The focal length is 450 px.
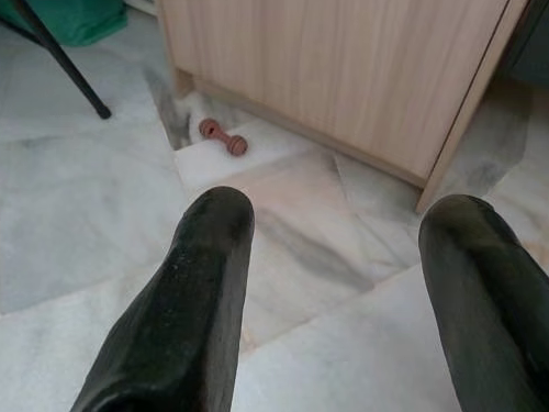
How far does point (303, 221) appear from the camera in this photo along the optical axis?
81.9cm

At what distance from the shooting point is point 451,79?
0.592m

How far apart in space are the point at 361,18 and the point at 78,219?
0.584 meters

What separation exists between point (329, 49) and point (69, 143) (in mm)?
562

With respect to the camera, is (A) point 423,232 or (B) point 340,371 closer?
(A) point 423,232

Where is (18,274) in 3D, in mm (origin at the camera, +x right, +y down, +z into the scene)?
(-415, 110, 754)

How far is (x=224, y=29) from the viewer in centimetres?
76.8

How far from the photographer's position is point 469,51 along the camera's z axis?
1.798 feet

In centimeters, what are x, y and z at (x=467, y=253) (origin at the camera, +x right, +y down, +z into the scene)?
(3.5, 0.9, 7.8)

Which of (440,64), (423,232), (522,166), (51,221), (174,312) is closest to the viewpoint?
(174,312)

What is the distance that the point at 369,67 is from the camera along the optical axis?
2.153ft

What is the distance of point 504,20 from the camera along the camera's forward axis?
0.499 metres

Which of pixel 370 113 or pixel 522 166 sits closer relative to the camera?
pixel 370 113

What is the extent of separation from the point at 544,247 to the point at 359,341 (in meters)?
0.402

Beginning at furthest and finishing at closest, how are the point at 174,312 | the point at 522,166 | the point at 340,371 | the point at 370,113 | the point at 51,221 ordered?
the point at 522,166 > the point at 51,221 > the point at 370,113 > the point at 340,371 > the point at 174,312

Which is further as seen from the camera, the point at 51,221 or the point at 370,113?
the point at 51,221

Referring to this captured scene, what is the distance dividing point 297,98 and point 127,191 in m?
0.357

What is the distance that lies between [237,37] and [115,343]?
769 millimetres

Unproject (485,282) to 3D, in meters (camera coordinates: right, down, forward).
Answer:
(0.034, 0.012, 0.070)

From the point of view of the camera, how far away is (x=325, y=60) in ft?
2.272

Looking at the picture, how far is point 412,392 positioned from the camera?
2.101ft

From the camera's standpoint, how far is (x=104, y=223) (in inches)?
31.96

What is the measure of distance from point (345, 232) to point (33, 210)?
1.835 feet
